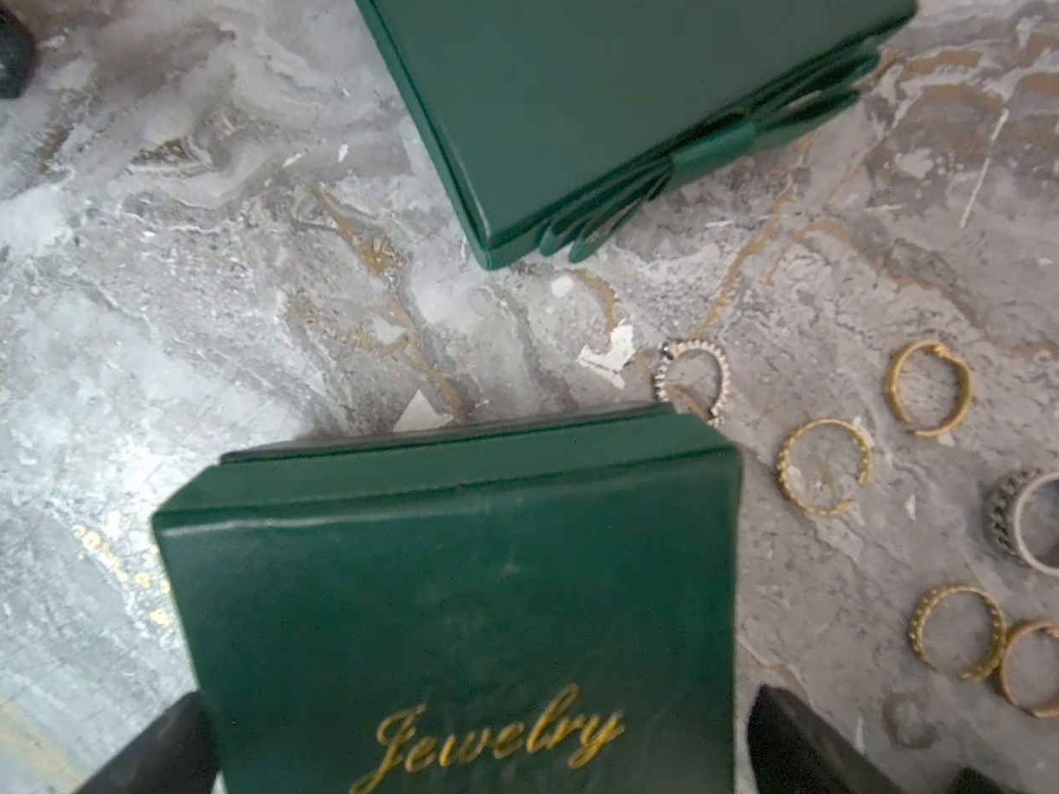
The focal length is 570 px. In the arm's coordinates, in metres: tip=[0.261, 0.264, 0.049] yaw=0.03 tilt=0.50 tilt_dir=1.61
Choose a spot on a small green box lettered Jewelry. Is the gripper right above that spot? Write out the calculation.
Small green box lettered Jewelry: pixel (458, 605)
Where the gripper would land: (494, 725)
Offset right in the picture ≈ -0.005 m
Offset up in the picture ≈ 0.022 m
Picture right, in the arm's axes = (cos(yaw), sin(yaw)) = (cos(0.03), sin(0.03)) = (1.000, 0.030)
Picture up, in the arm's axes = (-sin(yaw), cos(yaw)) = (-0.030, 1.000)
Move = offset right × picture right + offset up × picture up = -0.005 × (1.000, 0.030) + 0.022 × (-0.030, 1.000) = (-0.006, 0.022) m
Target = tip + move = (0.261, 0.264) + (-0.006, 0.022) = (0.255, 0.286) m
Distance to move = √((-0.006)² + 0.022²) = 0.023 m
Lined up (within 0.02 m)? 0.023 ≥ 0.02, so no
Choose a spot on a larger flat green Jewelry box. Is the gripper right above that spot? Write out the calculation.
Larger flat green Jewelry box: pixel (610, 59)
Where the gripper would land: (494, 725)
Offset right in the picture ≈ 0.019 m
Offset up in the picture ≈ 0.105 m
Picture right, in the arm's axes = (cos(yaw), sin(yaw)) = (cos(0.03), sin(0.03)) = (1.000, 0.030)
Picture up, in the arm's axes = (-sin(yaw), cos(yaw)) = (-0.030, 1.000)
Move = offset right × picture right + offset up × picture up = 0.019 × (1.000, 0.030) + 0.105 × (-0.030, 1.000) = (0.016, 0.106) m
Target = tip + move = (0.261, 0.264) + (0.016, 0.106) = (0.277, 0.370) m
Distance to move = √(0.016² + 0.106²) = 0.107 m
Lined up (within 0.02 m)? 0.107 ≥ 0.02, so no
